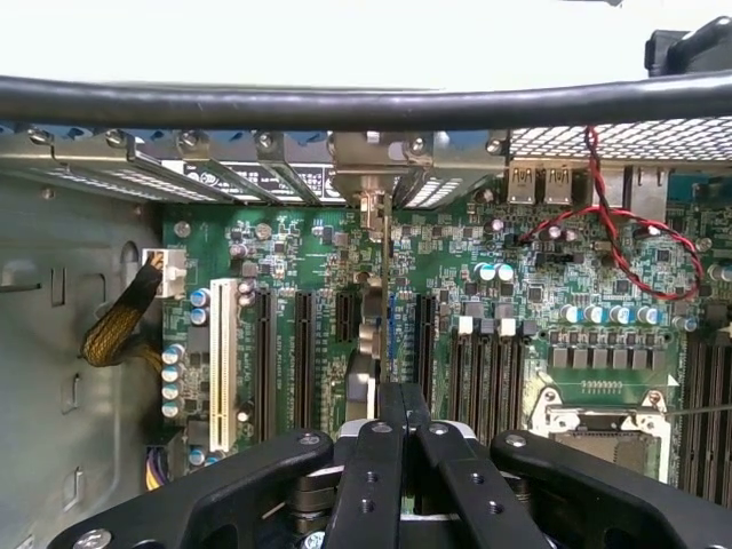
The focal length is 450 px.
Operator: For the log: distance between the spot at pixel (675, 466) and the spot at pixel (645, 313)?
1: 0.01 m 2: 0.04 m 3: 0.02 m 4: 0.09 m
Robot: 4: 0.09 m
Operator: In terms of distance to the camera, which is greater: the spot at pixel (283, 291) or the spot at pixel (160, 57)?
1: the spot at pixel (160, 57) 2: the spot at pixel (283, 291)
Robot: 2: the spot at pixel (283, 291)
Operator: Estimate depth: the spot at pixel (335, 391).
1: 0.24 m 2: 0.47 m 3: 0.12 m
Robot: 1: 0.24 m
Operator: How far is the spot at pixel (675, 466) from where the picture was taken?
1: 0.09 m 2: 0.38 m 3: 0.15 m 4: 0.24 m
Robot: 4: 0.24 m
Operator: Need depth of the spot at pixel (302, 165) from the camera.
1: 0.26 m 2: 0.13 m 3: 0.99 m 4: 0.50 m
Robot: 2: 0.13 m
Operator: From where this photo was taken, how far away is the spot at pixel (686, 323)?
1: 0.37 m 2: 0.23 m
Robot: 2: 0.23 m
